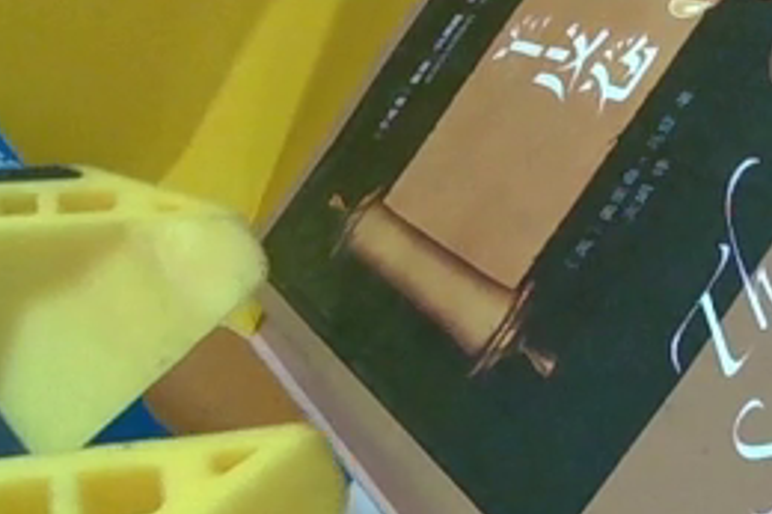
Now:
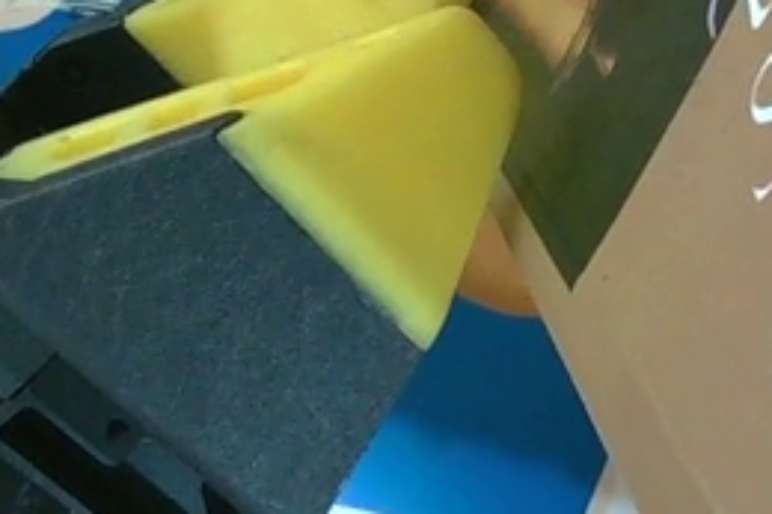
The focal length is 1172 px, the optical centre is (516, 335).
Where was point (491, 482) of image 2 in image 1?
out of view
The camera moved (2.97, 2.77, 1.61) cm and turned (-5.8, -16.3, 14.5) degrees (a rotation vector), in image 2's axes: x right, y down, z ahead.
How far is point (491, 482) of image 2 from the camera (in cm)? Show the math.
Match in image 1: out of view, so can't triangulate
Estimated depth ≈ 74.1 cm
